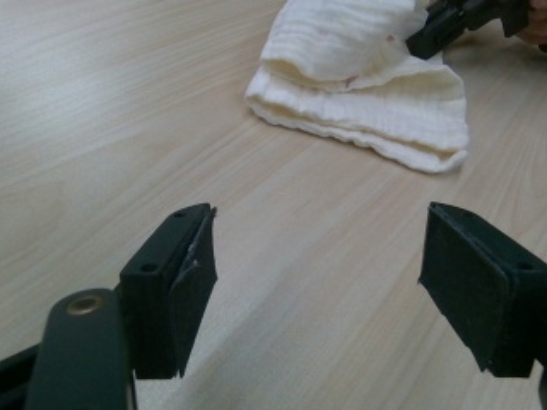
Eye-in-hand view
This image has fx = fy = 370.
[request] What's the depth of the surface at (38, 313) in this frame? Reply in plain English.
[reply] I'd say 5.6 in.
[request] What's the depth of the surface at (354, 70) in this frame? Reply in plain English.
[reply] I'd say 9.5 in.
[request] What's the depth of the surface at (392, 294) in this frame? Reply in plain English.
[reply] I'd say 6.6 in.
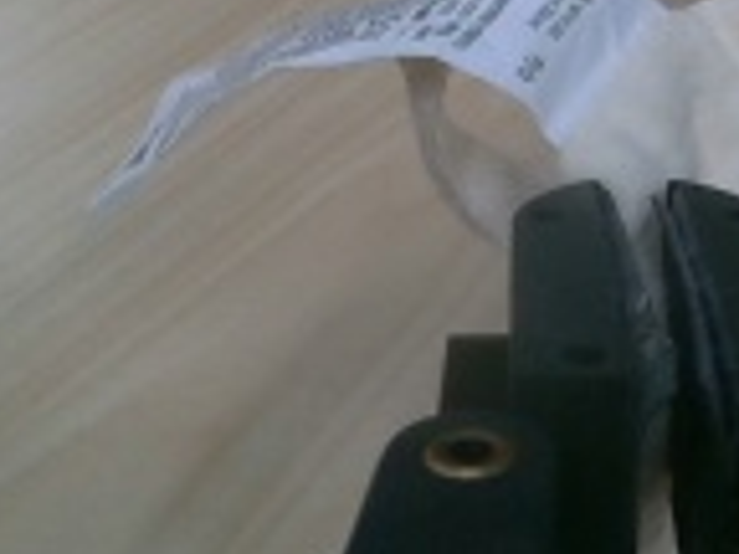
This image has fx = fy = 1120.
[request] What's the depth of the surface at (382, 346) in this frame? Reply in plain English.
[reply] I'd say 9.0 in.
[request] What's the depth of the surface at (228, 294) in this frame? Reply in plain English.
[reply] I'd say 9.3 in.
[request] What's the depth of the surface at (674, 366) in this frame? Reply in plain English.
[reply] I'd say 3.6 in.
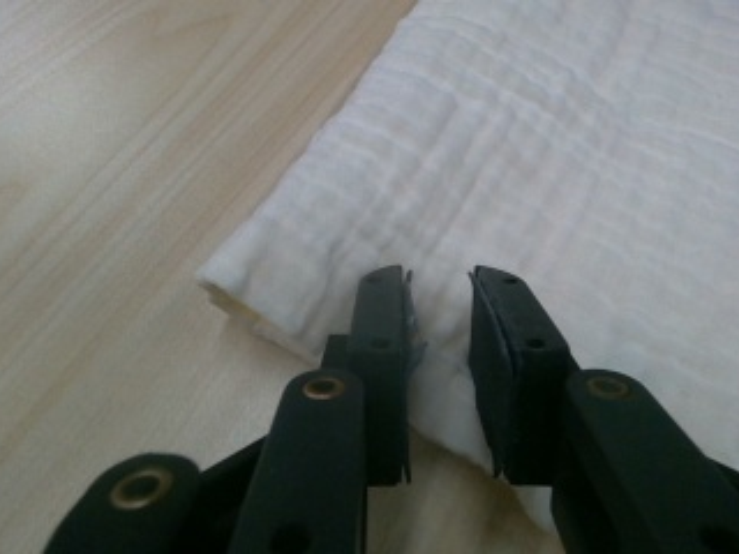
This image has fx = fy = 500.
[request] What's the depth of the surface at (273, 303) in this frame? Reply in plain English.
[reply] I'd say 3.8 in.
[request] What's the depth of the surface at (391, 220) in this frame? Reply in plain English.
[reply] I'd say 4.5 in.
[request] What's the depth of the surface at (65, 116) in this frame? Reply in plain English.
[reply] I'd say 5.8 in.
